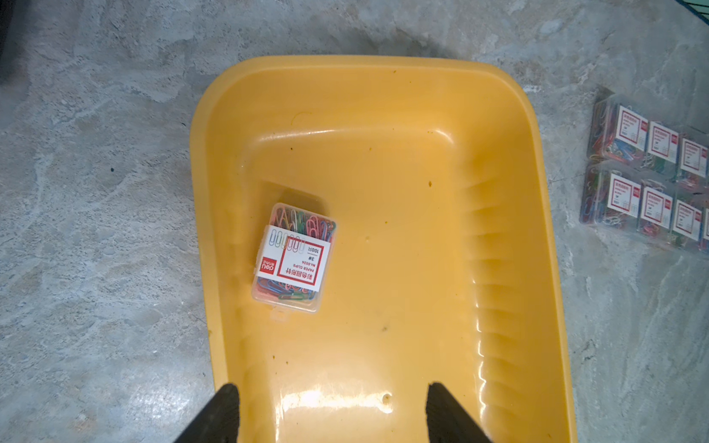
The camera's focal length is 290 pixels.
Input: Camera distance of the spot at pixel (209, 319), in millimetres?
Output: Somewhere near 146mm.
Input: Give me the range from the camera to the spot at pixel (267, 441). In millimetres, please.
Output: Around 214mm.
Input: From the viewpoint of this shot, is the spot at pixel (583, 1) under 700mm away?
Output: yep
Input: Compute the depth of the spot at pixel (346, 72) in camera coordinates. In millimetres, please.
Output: About 194mm from the camera.
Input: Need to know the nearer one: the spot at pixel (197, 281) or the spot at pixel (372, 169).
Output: It looks like the spot at pixel (197, 281) is nearer.
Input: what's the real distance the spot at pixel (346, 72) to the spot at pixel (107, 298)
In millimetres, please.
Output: ~221mm
